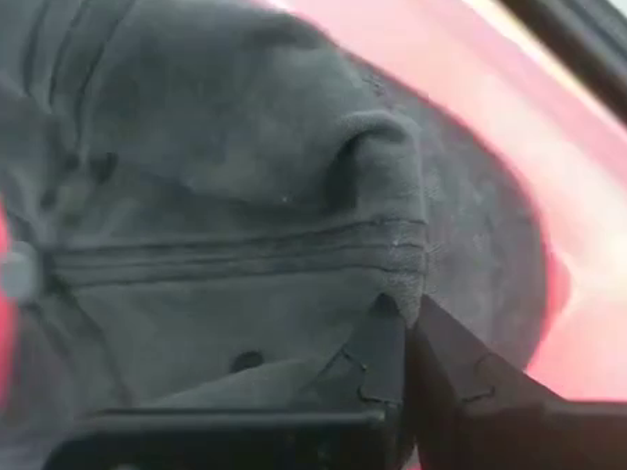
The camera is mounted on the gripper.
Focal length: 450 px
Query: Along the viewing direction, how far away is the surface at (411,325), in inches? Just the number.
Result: 3.4
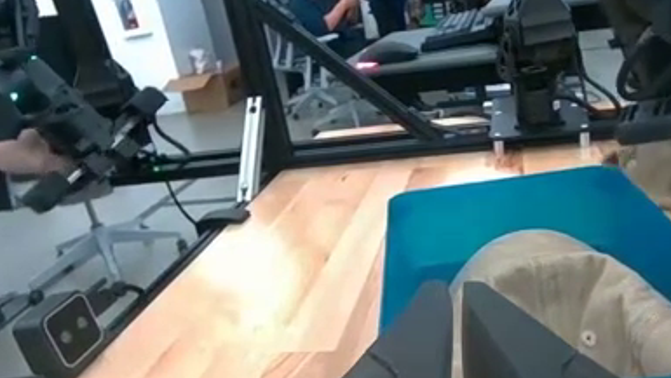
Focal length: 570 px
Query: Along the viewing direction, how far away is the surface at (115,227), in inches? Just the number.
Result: 108.3
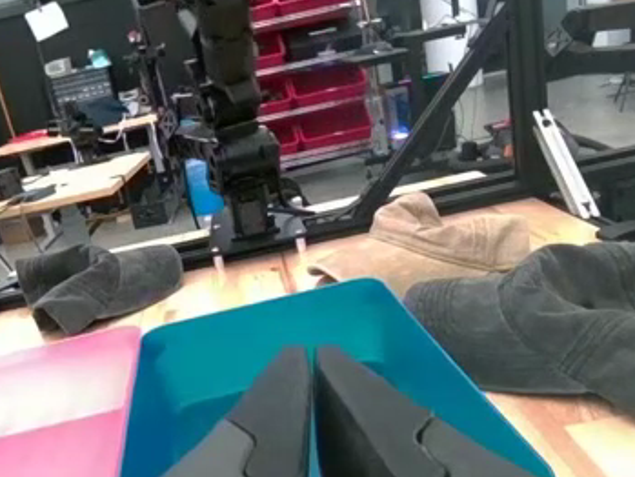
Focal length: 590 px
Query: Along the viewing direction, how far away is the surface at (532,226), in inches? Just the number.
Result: 27.4
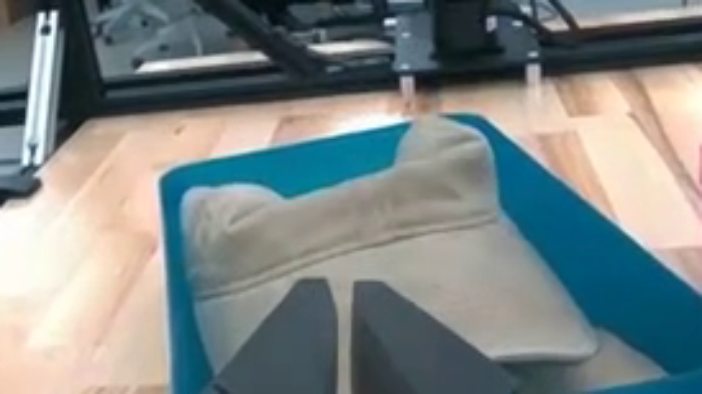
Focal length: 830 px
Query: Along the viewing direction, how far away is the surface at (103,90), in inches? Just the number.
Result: 31.6
